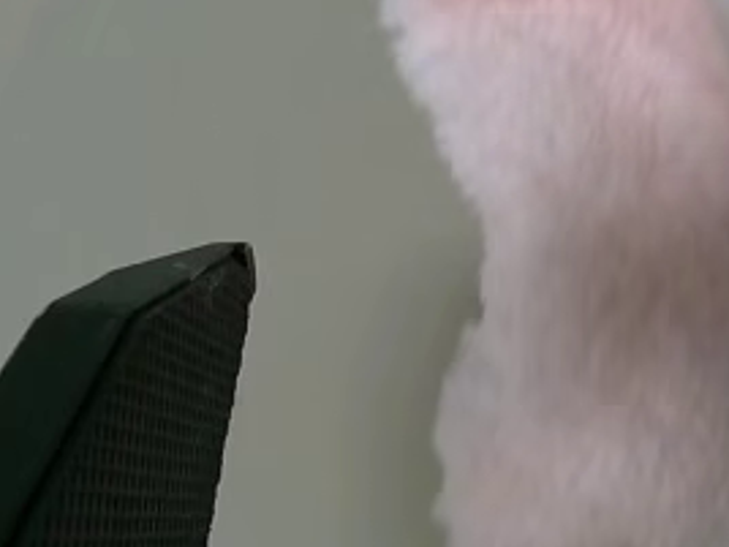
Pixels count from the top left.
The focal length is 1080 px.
* **camera-to-point at 607,295 distance (mm):** 91
* **estimated 3D distance, the point at 504,189 to the point at 1,521 (mm):** 53
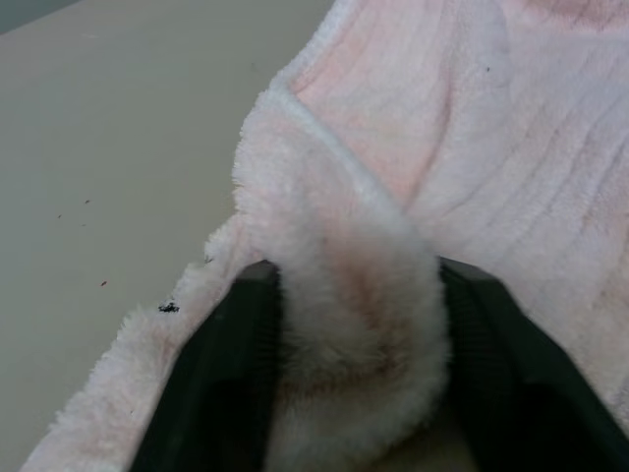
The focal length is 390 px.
* **camera-to-point at 276,456 distance (mm):** 72
* **estimated 3D distance, the point at 423,170 to the point at 512,171 (mm):** 24
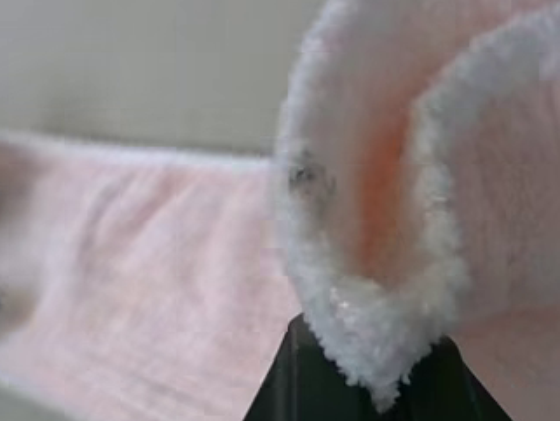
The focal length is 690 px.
* **camera-to-point at 198,217 distance (mm):** 275
* **estimated 3D distance, the point at 503,203 to the point at 410,35 (mm):** 26
